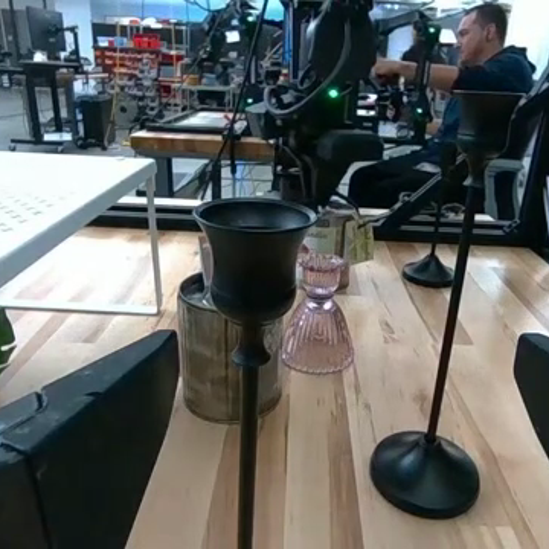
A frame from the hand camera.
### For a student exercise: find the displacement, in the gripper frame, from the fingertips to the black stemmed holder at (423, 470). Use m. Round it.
Right 0.06 m, down 0.16 m and forward 0.15 m

